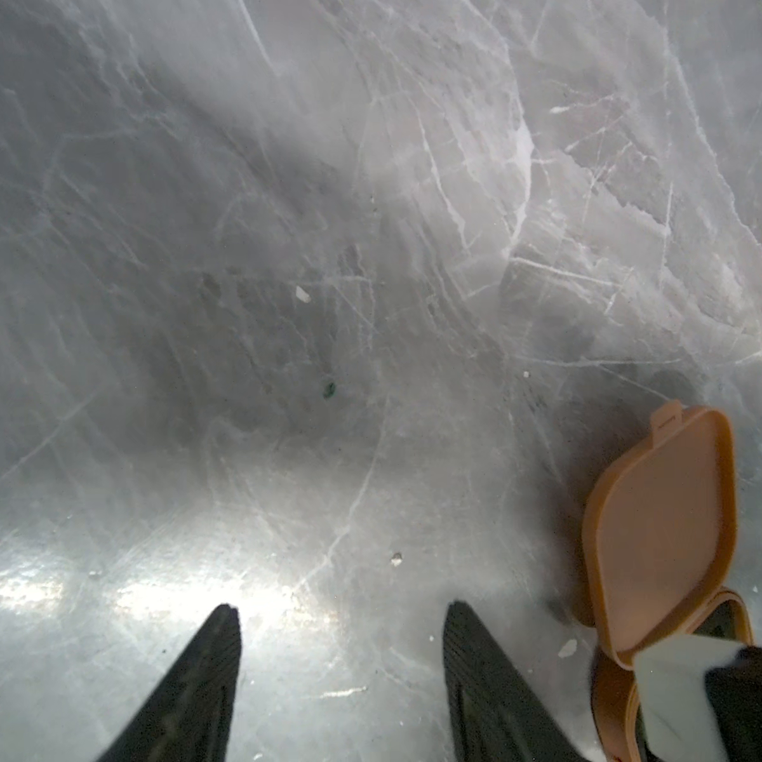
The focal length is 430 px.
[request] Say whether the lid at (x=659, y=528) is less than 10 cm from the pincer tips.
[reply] nope
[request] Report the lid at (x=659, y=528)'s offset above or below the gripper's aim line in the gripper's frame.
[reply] down by 7.0 cm
